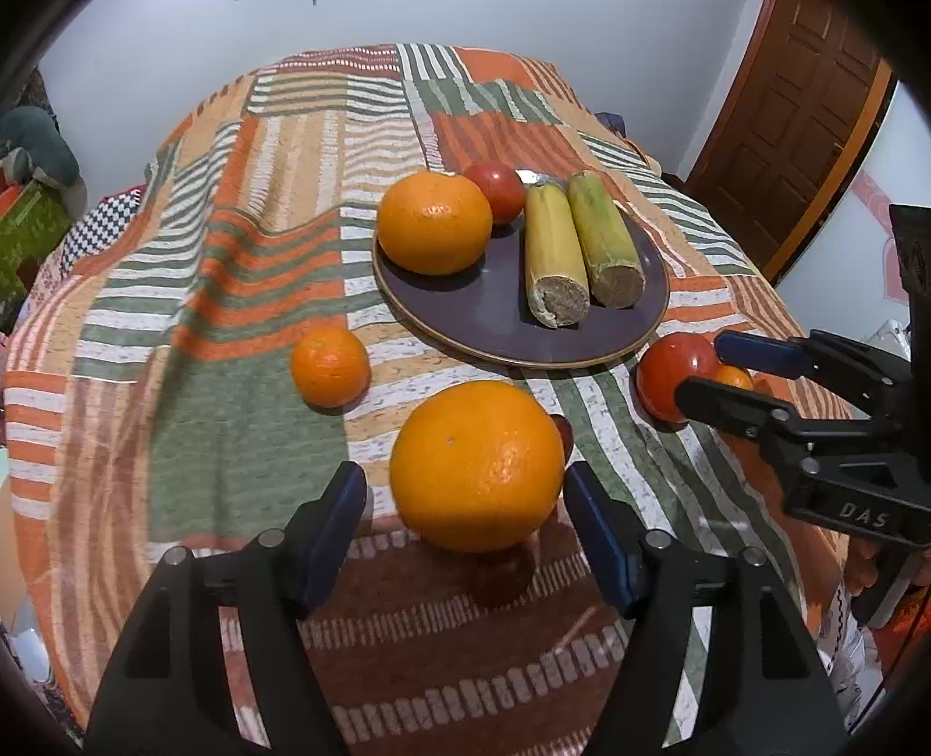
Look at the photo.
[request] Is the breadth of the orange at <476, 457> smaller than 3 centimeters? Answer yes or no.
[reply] No.
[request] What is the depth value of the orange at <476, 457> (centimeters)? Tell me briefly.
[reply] The depth is 10.4 centimeters.
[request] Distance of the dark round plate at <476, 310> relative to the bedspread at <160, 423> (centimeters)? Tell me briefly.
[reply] Just about 18.2 centimeters.
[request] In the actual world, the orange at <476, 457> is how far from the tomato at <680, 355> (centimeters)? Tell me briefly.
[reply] Estimated: 11.3 centimeters.
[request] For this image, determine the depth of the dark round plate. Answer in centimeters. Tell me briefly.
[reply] Close to 19.5 centimeters.
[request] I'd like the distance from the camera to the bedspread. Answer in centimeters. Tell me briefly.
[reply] The depth is 12.9 centimeters.
